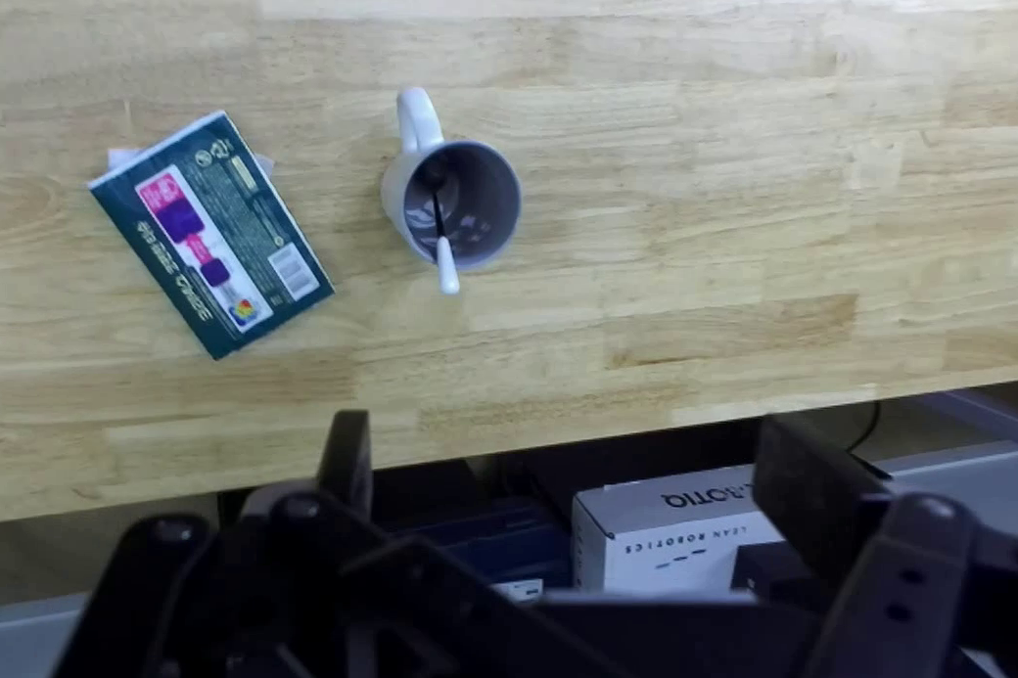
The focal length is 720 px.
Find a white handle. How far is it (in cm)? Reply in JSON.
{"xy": [417, 115], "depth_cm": 46.8}
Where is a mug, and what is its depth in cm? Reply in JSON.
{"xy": [470, 211], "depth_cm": 57.2}
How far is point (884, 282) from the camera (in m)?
0.72
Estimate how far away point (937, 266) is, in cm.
73.2
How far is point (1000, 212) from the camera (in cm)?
72.9
